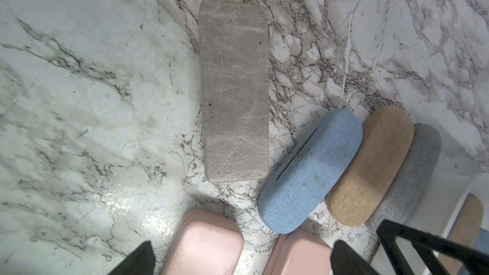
Is the light blue case located at column 303, row 180 still farther away than 4.9 centimetres along the line the tool tip is pointing? Write 1 for yes and 0 for no.
1

So is the light blue case located at column 303, row 180 left of the fingers, or right of them?
Right.

